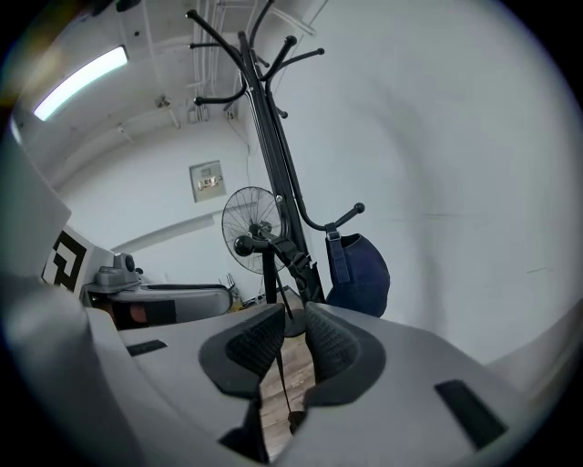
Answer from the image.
the surface at (414,227) depth (from camera) = 38.6 centimeters
deeper object, the navy backpack at pixel (361,274) vs the surface at (209,140) = the surface at (209,140)
point-to-point distance the navy backpack at pixel (361,274)–the surface at (376,224) = 40.2 centimeters
the surface at (242,171)/the surface at (376,224) farther from lens = the surface at (242,171)
the surface at (168,239) vs the surface at (327,138) farther = the surface at (168,239)
the surface at (234,182) z-depth = 204.4 centimeters
